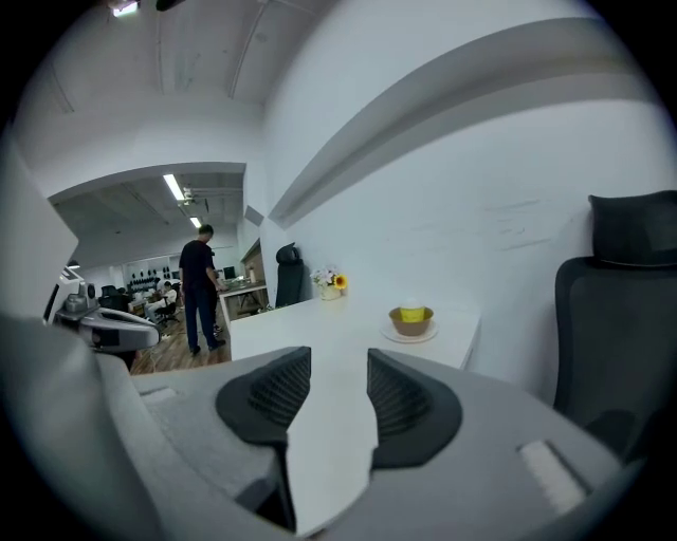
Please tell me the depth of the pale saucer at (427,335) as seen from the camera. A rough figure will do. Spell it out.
one foot
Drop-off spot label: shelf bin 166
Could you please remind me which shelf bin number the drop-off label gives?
The drop-off label gives shelf bin 166.
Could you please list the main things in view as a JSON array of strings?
["white table", "plate", "brown bowl", "yellow cup-like object", "flowers", "black chairs", "people", "ceiling lights", "gripper"]
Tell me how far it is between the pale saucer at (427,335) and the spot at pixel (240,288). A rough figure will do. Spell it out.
eight feet
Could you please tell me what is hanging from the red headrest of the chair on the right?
The headrest is black, with nothing visibly hanging from it.
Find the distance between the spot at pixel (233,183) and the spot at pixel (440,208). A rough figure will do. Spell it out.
thirteen feet
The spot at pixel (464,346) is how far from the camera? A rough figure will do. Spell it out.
one foot
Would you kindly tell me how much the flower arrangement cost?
Sorry, the photo can't show its price.
